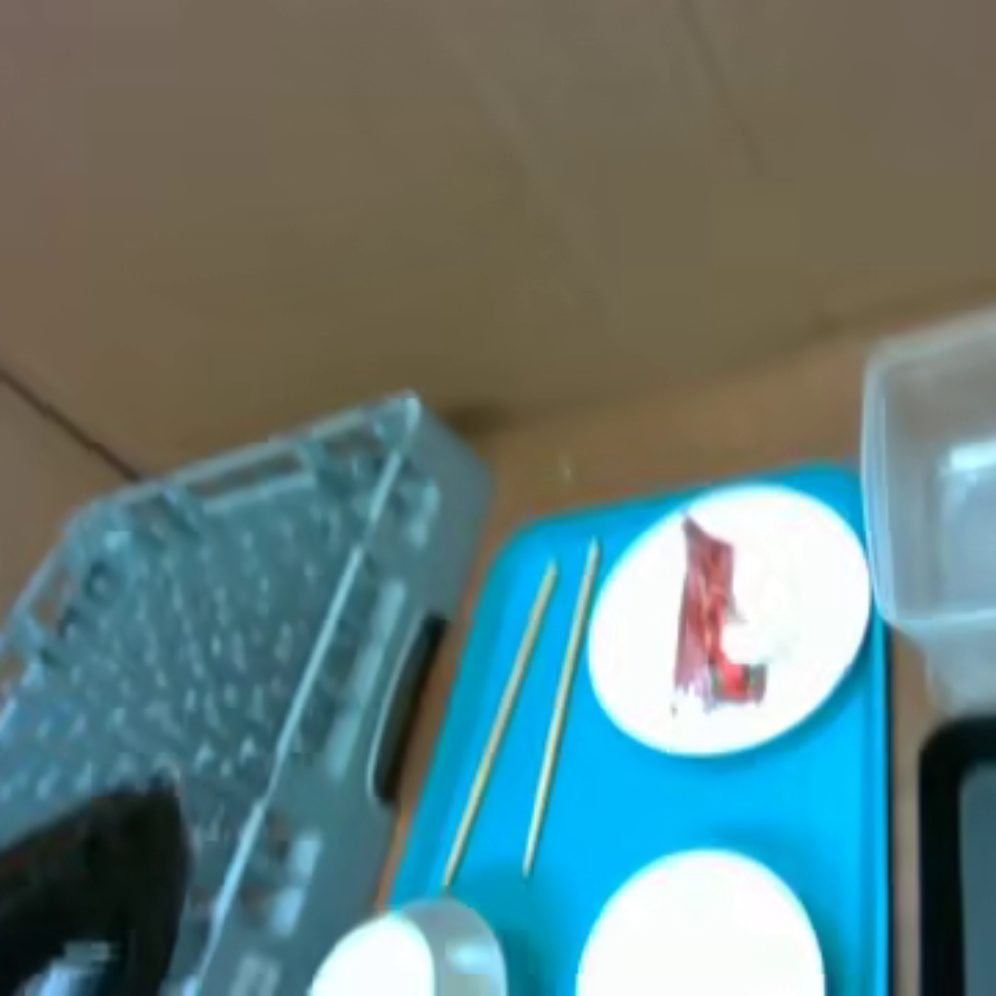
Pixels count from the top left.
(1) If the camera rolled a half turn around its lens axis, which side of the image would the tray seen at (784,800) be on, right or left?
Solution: Left
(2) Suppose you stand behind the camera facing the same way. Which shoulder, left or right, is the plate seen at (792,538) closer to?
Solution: Right
